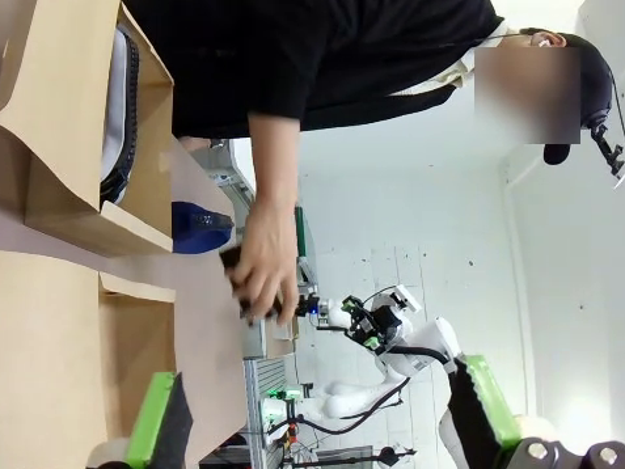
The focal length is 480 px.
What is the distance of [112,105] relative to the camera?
0.423 meters

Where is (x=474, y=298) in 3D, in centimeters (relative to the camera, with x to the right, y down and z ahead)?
(110.7, 42.5, 308.9)

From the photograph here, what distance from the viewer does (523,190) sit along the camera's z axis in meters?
3.044

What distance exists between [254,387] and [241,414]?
4.841 feet

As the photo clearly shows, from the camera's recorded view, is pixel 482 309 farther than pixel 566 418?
Yes

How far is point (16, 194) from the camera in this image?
38.2cm

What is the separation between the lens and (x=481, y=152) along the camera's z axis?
3235mm

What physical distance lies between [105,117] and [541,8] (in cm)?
241.2

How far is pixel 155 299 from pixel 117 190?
137 millimetres

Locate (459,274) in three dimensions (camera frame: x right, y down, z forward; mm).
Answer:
(1006, 268, 3144)

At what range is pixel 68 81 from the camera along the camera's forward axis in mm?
313

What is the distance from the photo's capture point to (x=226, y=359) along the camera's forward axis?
1027 millimetres

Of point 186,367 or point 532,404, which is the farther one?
point 532,404

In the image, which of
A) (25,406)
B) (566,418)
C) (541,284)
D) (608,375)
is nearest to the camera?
(25,406)

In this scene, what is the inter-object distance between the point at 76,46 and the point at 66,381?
10.16 inches

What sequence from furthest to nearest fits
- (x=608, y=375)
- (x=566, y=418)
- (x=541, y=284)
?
(x=541, y=284), (x=566, y=418), (x=608, y=375)

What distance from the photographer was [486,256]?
10.412 ft

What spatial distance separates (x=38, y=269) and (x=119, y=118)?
0.195 metres

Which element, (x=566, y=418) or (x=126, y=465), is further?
(x=566, y=418)

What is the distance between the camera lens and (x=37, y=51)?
0.816 feet

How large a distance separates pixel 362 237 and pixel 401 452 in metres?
1.503

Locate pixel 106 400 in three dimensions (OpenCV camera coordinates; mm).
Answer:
(-244, 196, 505)

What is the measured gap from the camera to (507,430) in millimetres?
102
